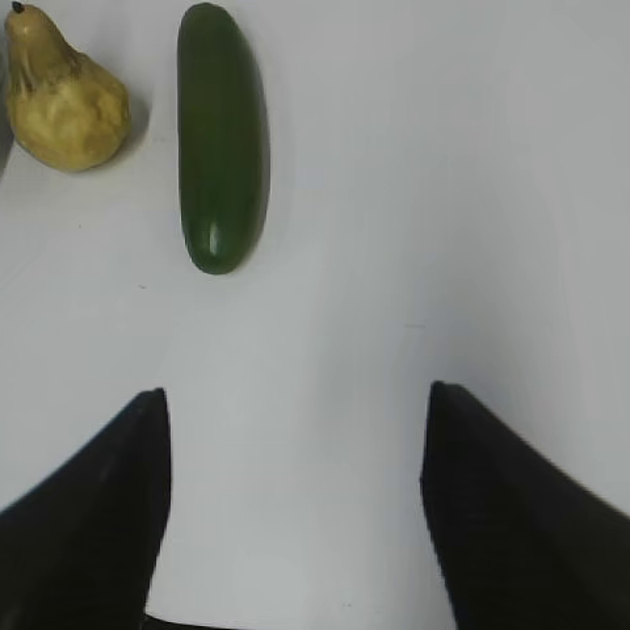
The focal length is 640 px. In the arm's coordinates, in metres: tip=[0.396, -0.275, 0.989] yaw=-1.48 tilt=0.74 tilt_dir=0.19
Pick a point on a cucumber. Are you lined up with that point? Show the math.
Cucumber: pixel (222, 131)
Where the gripper would land if lowered straight down: (327, 471)
Error right in the image ≈ -0.052 m
Error up in the image ≈ 0.177 m
Image right, in the arm's axes = (cos(yaw), sin(yaw)) = (cos(-1.48), sin(-1.48)) = (0.091, -0.996)
Image up, in the arm's axes = (-sin(yaw), cos(yaw)) = (0.996, 0.091)
Move = error right · image right + error up · image up = -0.052 · (0.091, -0.996) + 0.177 · (0.996, 0.091) = (0.172, 0.068) m
New position = tip + move = (0.396, -0.275) + (0.172, 0.068) = (0.568, -0.207) m
Distance to move = √(0.172² + 0.068²) = 0.185 m
Lined up (within 0.02 m)? 0.185 ≥ 0.02, so no
